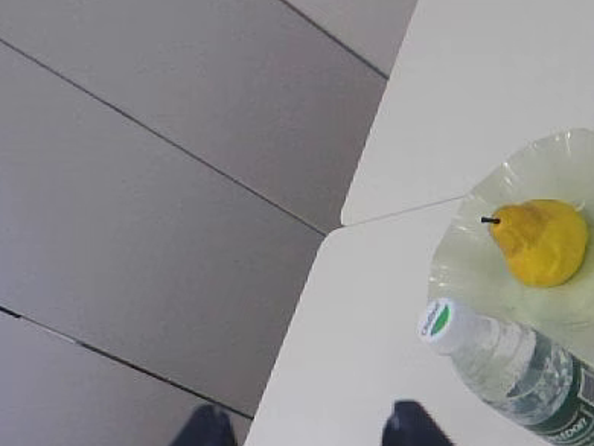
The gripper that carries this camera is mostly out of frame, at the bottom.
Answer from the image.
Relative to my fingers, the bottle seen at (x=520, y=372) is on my right.
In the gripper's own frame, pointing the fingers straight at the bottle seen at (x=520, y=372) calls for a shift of 139mm right and 174mm down.
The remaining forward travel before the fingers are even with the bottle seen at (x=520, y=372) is 287mm.
